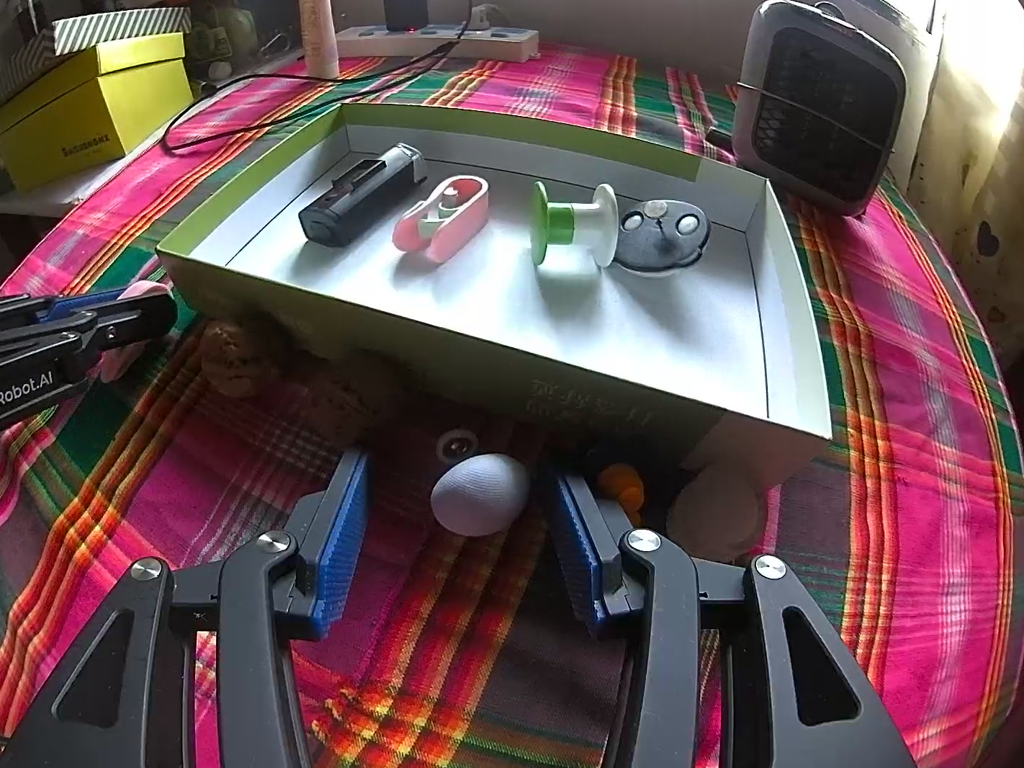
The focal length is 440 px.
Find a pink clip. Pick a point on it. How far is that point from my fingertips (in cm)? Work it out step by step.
Where the fingertips would meet: at (456, 467), depth: about 12.9 cm
Pink clip: at (442, 219), depth: about 18.6 cm
Ahead = object depth - fingertip depth = 18.6 - 12.9 = 5.7 cm
Right of the fingertips: about -0.5 cm
Down from the fingertips: about -9.1 cm
Straight-line distance = sqrt(ahead^2 + right^2 + down^2) = sqrt(5.7^2 + (-0.5)^2 + (-9.1)^2) = 10.7 cm
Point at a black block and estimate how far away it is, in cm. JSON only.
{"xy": [359, 201], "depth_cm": 18.4}
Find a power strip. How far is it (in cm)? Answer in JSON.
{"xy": [498, 45], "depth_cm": 37.5}
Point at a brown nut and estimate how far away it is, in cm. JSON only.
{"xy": [233, 359], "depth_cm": 12.8}
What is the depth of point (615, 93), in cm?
32.8
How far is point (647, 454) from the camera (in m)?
0.113
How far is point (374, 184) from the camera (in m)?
0.189
